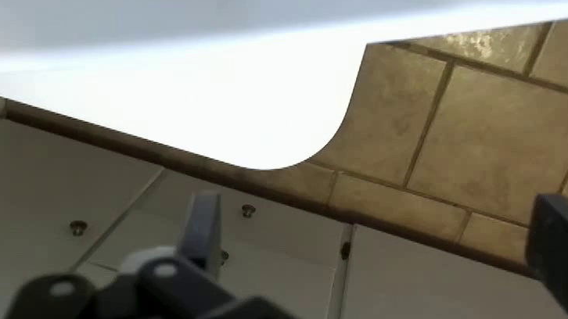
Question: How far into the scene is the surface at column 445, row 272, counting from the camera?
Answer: 118.7 centimetres

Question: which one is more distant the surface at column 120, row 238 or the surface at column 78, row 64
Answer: the surface at column 120, row 238

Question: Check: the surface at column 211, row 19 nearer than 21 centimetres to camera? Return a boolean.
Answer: true

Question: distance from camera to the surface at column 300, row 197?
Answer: 133.4 centimetres

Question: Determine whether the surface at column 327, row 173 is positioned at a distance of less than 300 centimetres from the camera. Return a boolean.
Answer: true

